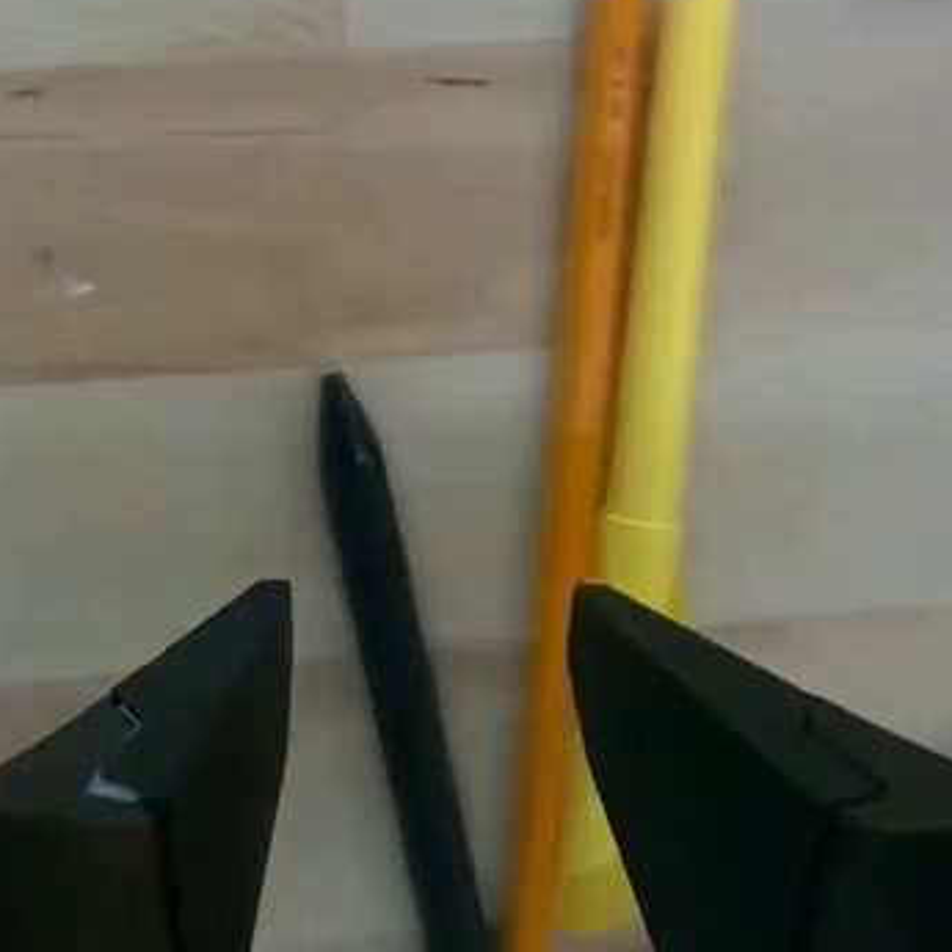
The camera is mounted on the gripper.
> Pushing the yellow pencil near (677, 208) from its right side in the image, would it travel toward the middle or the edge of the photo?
the middle
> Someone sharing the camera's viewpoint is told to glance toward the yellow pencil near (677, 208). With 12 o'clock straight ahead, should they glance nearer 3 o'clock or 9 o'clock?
3 o'clock
